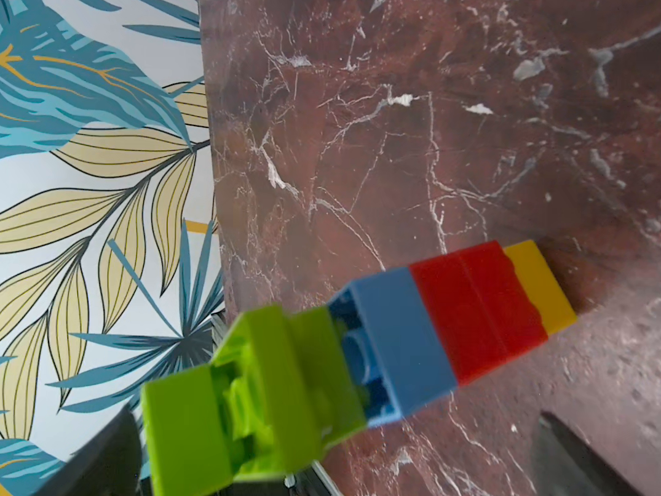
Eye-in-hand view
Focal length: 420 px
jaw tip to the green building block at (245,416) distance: 27 millimeters.
